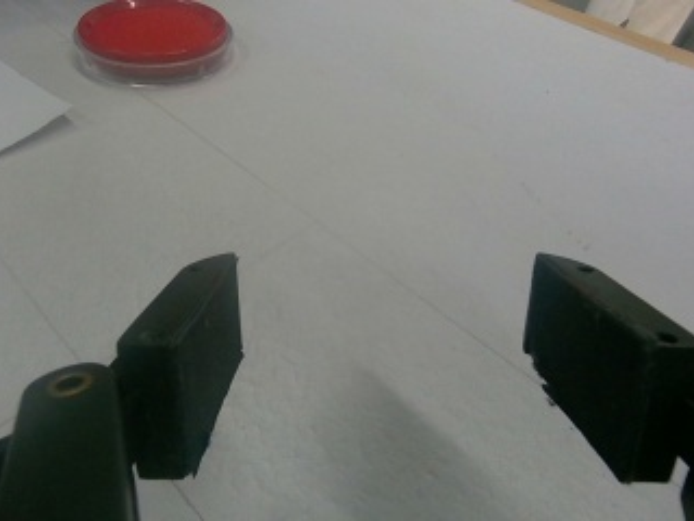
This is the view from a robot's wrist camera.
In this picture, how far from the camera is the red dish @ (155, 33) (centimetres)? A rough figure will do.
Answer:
approximately 24 centimetres
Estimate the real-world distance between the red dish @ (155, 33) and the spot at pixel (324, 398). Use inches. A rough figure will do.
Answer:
approximately 8 inches
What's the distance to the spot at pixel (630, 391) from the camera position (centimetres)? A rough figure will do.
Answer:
approximately 7 centimetres
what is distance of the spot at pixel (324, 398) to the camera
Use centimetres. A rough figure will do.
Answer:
approximately 13 centimetres
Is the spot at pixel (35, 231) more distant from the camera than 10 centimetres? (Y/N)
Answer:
Y
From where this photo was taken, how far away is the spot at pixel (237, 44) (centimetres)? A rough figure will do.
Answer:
approximately 27 centimetres
